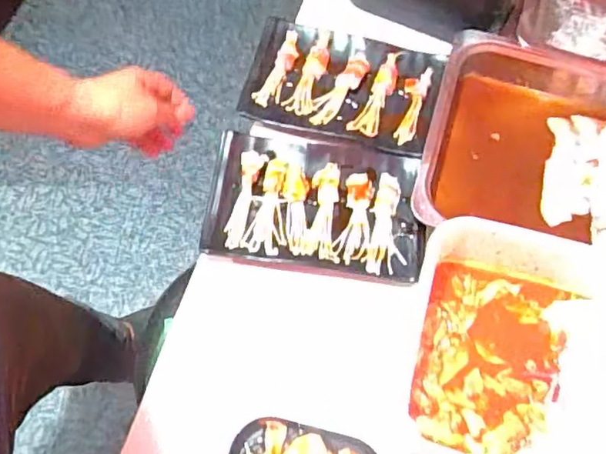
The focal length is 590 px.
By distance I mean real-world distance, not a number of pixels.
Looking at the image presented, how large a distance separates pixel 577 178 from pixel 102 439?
110.8 cm

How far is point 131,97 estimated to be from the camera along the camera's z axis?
0.559 metres

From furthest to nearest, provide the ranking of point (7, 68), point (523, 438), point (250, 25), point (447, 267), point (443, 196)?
point (250, 25) > point (443, 196) > point (447, 267) > point (523, 438) > point (7, 68)

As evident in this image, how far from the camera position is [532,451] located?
59.8 centimetres

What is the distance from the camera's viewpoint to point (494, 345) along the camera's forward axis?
64.0 centimetres

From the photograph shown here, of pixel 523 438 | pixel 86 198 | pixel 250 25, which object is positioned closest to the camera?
pixel 523 438

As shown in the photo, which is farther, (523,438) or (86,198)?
(86,198)

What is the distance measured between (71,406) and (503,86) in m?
1.117

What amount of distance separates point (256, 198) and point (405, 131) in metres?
0.202

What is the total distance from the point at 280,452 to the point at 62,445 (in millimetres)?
907

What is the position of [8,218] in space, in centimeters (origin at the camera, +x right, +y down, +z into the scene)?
(-76.2, -2.3, 149.6)

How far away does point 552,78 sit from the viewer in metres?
0.761

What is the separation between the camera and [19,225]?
1.490m

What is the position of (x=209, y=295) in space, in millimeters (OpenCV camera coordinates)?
(-105, 76, 654)

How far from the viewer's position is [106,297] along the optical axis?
142.1cm

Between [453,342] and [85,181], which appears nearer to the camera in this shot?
[453,342]

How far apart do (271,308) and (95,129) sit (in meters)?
0.267

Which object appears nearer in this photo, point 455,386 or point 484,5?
point 455,386

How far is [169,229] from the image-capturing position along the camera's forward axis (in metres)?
1.504

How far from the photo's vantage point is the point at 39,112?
0.499m

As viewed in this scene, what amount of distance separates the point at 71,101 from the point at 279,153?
25.9 centimetres

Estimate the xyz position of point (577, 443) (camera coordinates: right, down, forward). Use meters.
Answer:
(0.276, 0.219, 0.608)

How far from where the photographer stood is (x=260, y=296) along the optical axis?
0.661 metres
